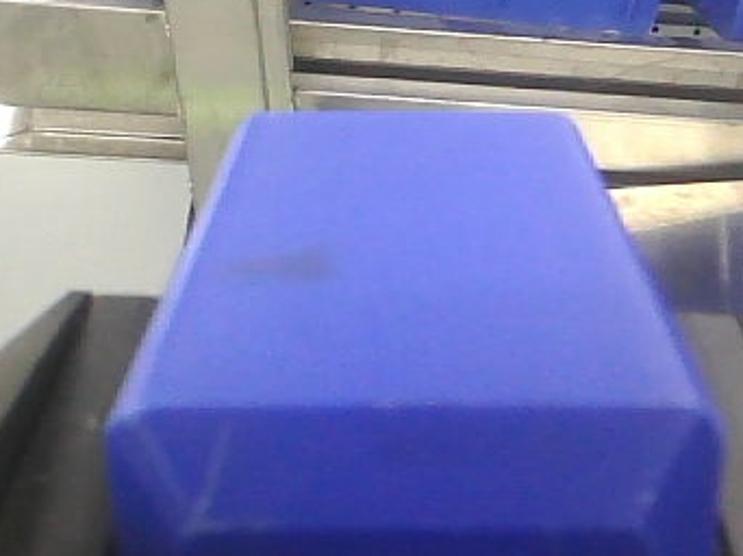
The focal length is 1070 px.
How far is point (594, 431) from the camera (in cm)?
7.1
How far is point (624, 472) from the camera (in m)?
0.070
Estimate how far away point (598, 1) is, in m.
0.739
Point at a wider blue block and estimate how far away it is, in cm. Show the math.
Position in the image: (413, 437)
Endpoints: (114, 413), (713, 413)
Apparent span = 713 − 114 = 599 px
True span ≈ 4.0 cm
Distance = focal length × true span / apparent span = 1070 × 4.0 / 599 = 7.1 cm
